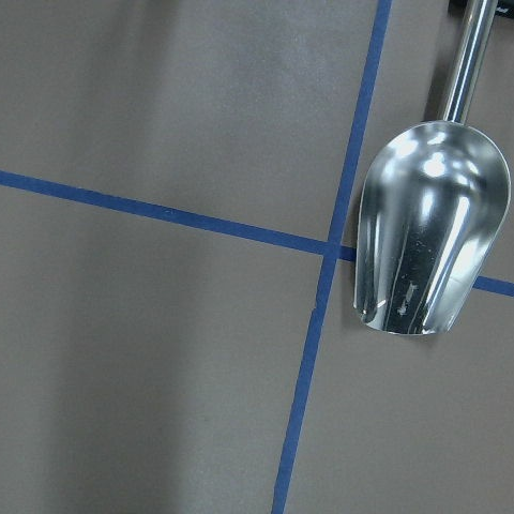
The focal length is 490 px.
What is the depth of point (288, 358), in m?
0.357
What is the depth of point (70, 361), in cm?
35.1
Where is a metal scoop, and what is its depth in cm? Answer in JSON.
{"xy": [436, 186], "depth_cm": 32.5}
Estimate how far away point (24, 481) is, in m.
0.347
